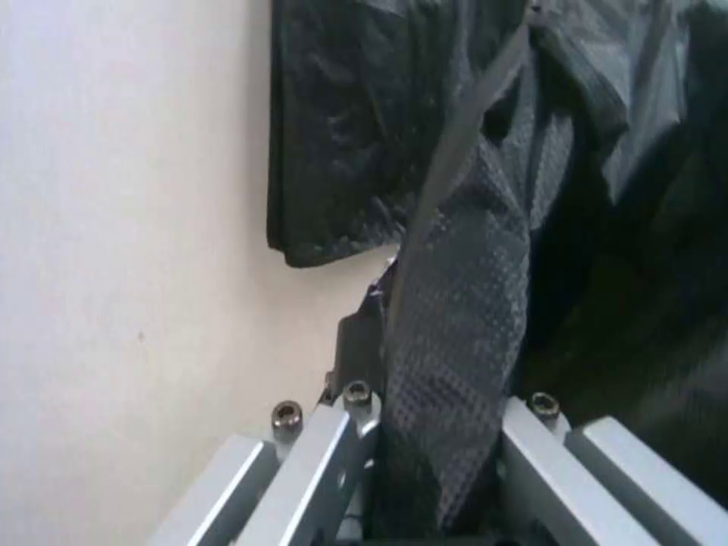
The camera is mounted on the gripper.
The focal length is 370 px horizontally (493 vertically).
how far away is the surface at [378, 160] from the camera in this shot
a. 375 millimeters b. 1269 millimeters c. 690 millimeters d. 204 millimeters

a. 375 millimeters

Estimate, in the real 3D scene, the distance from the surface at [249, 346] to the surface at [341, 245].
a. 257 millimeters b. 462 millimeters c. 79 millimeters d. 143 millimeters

d. 143 millimeters

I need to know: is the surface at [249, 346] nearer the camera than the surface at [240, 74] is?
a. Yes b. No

b. No

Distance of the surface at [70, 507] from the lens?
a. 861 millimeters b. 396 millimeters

b. 396 millimeters

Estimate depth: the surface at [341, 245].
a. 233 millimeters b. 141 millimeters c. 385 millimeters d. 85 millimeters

c. 385 millimeters

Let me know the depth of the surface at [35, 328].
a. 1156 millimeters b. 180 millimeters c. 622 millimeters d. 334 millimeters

d. 334 millimeters

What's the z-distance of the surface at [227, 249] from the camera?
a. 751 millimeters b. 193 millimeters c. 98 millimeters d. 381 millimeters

d. 381 millimeters

